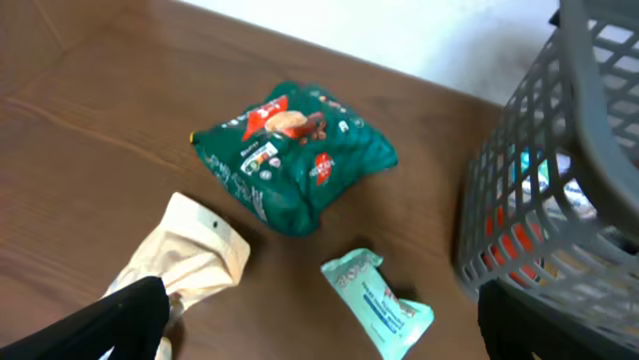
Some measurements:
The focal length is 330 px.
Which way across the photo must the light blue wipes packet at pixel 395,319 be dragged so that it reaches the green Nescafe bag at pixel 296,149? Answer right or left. Left
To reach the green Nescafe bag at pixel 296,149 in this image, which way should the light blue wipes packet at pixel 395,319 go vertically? Up
